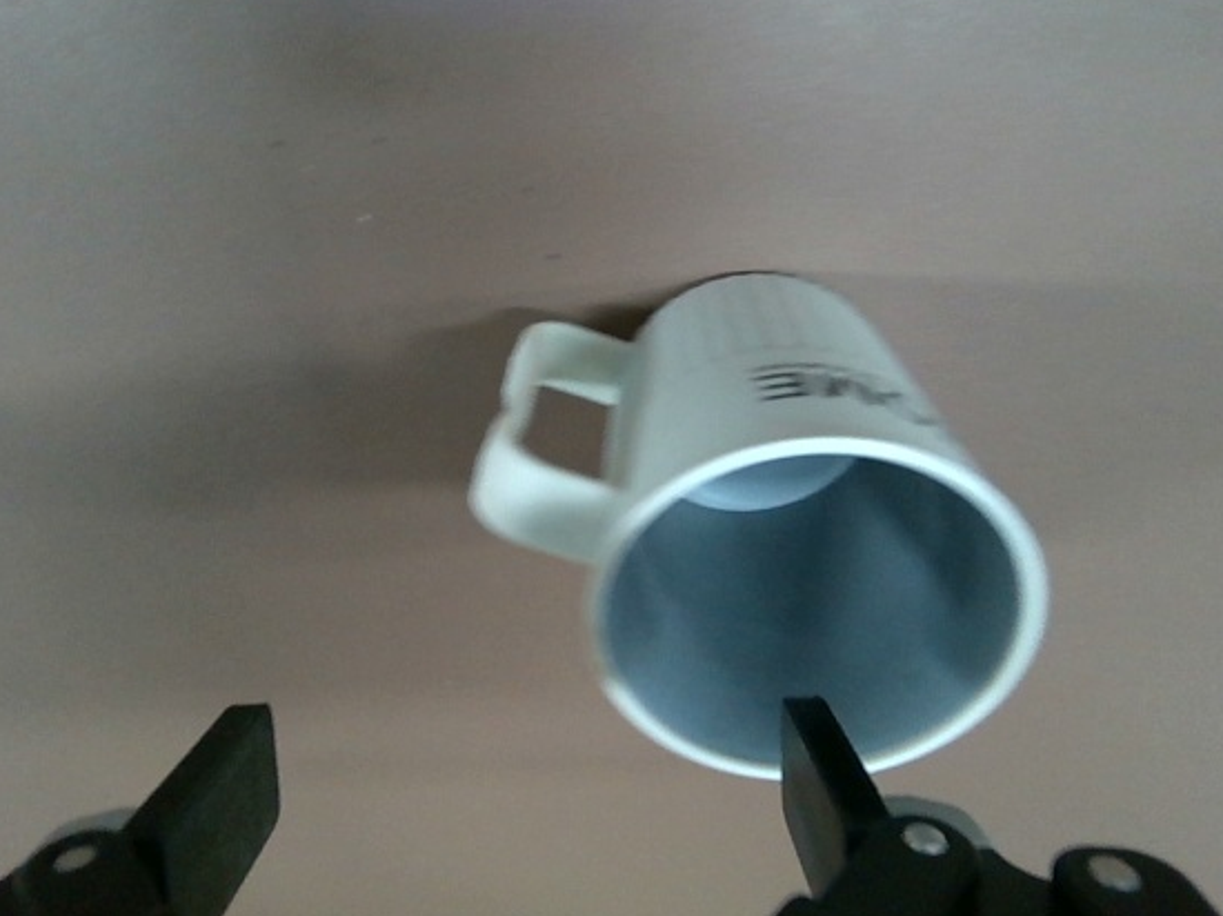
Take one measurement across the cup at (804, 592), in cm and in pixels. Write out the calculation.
Actual size ≈ 13.1 cm
Edges: (600, 333), (929, 750)
Size in pixels = √((929 - 600)² + (750 - 333)²) = 531 px
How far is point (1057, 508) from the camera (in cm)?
26.1
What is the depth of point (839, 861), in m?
0.11
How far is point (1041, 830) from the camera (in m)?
0.33
